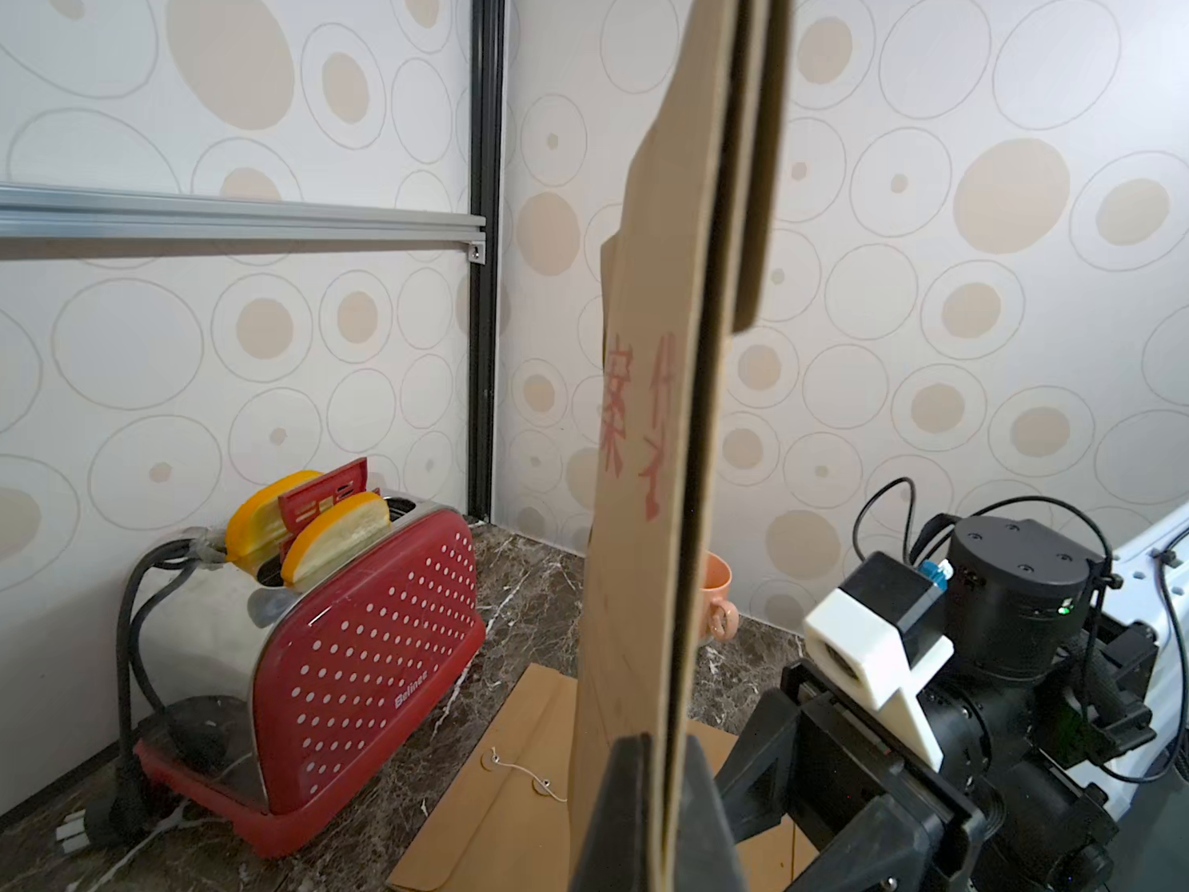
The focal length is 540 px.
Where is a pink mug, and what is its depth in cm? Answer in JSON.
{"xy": [721, 617], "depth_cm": 65.5}
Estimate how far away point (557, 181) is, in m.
0.755
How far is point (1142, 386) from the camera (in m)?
0.583
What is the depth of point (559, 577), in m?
0.785
